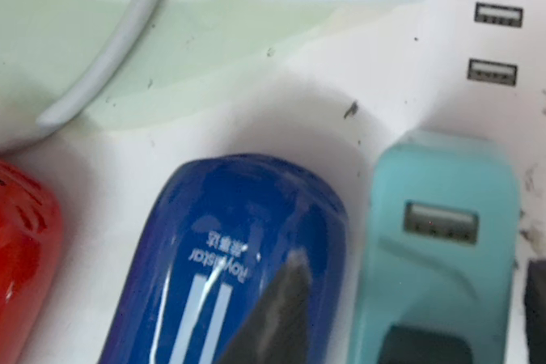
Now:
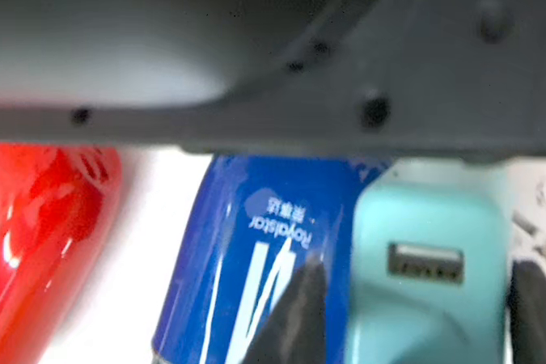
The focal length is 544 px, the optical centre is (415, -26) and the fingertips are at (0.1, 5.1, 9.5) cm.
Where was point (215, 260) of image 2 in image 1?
[158, 293]
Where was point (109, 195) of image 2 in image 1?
[49, 241]
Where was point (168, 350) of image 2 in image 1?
out of view
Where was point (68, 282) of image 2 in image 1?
[16, 325]
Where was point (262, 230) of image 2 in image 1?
[201, 263]
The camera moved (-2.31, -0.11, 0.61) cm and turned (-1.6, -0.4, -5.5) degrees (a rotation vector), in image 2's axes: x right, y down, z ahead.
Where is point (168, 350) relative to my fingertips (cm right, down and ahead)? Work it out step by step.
Match in image 1: out of view, so can't triangulate
Estimated depth ≈ 12.7 cm
Right of the camera ≈ -5.8 cm
Down from the camera ≈ 8.2 cm
Offset = (right, down, depth) − fingertips = (-5.8, 8.2, 12.7) − (0.1, 5.1, 9.5) = (-5.9, 3.1, 3.2) cm
Is that point where the fingertips would close? no
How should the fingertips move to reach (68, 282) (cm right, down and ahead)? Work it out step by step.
Match in image 1: (16, 325)
Lens distortion: small
Corrected for the turn = (16, 325) rotated by (1.6, 0.4, 5.5) degrees = (-2, 264)
Parallax in x = -2 − 68 = -70 px
Pixels from centre = -2 − 415 = -417 px
Depth = (focal length × move right − pixels from centre × move ahead) / parallax = (544 × (-2.31) − (-417) × 0.61) / (-70) = (-1256.64 − (-254.37)) / (-70) = -1002.27 / (-70) = 14.3 cm
Right of the camera ≈ -9.1 cm
Down from the camera ≈ 7.5 cm
Offset = (right, down, depth) − fingertips = (-9.1, 7.5, 14.3) − (0.1, 5.1, 9.5) = (-9.2, 2.4, 4.8) cm
Is that point where the fingertips would close? no
